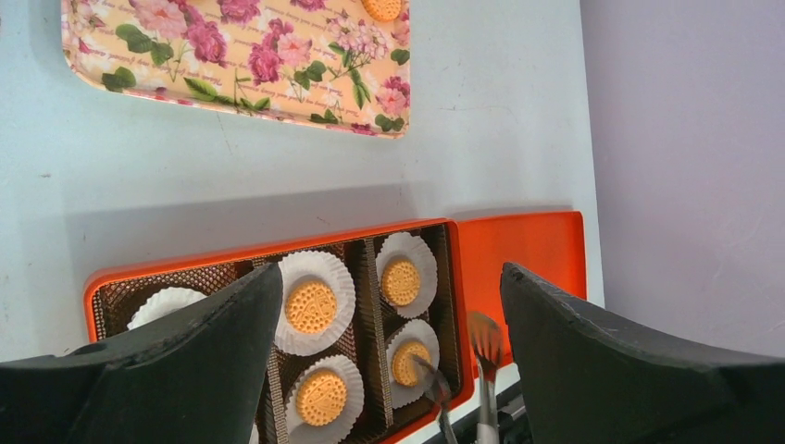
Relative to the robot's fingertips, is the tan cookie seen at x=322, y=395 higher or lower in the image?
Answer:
Lower.
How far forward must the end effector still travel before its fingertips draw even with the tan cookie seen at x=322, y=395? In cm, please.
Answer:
3.0 centimeters.
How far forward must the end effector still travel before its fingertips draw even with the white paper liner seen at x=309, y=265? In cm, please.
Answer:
11.9 centimeters.
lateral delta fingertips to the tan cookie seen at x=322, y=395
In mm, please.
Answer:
66 millimeters left.
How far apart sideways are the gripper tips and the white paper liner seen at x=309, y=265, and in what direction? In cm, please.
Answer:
7.5 centimeters left.
